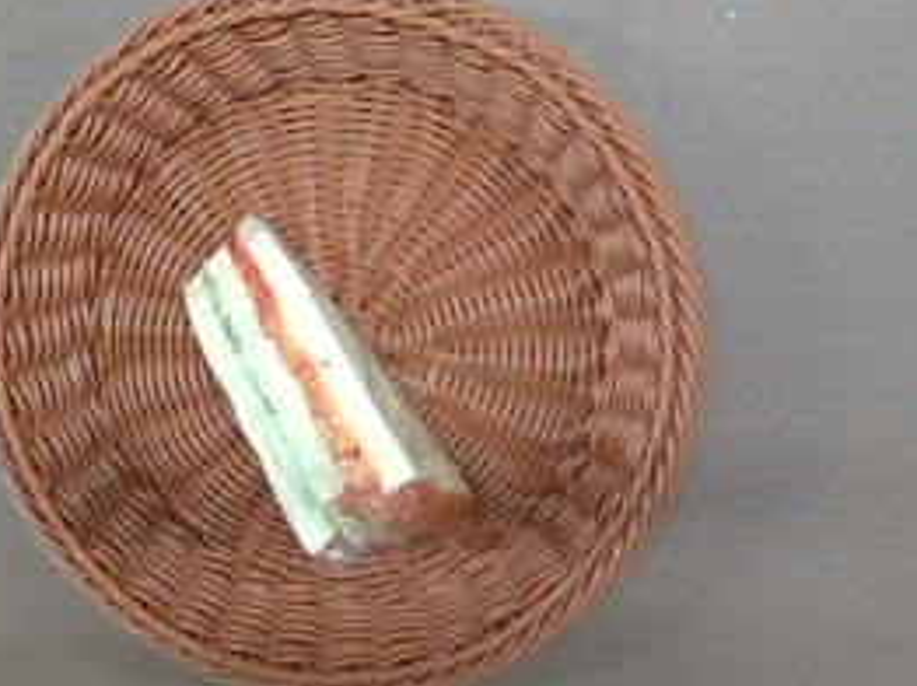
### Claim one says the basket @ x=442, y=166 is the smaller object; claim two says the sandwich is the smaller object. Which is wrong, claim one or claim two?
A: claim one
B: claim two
A

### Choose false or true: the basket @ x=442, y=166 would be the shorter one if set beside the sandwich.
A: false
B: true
A

